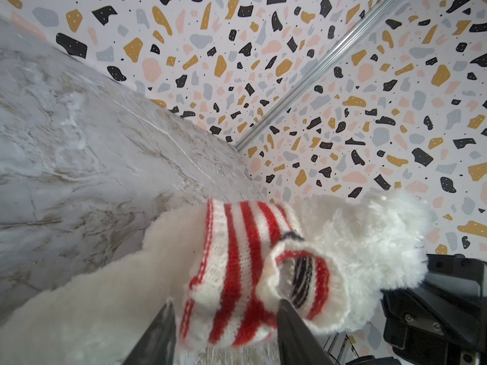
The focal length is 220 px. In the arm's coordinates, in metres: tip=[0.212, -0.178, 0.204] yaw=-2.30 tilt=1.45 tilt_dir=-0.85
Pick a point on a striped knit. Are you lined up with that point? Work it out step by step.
Striped knit: at (228, 317)
Going straight down, the gripper lands at: (195, 332)
Offset right in the image ≈ 0.012 m
Offset up in the image ≈ 0.006 m
Image right, in the arm's axes = (cos(yaw), sin(yaw)) = (cos(-2.30), sin(-2.30)) = (-0.666, -0.746)
Image up, in the arm's axes = (-sin(yaw), cos(yaw)) = (0.746, -0.666)
Move = offset right × image right + offset up × image up = 0.012 × (-0.666, -0.746) + 0.006 × (0.746, -0.666) = (-0.004, -0.013) m
New position = tip + move = (0.212, -0.178) + (-0.004, -0.013) = (0.208, -0.191) m
Length of the move = √((-0.004)² + (-0.013)²) = 0.014 m
Lined up (within 0.02 m)? 0.014 < 0.02, so yes
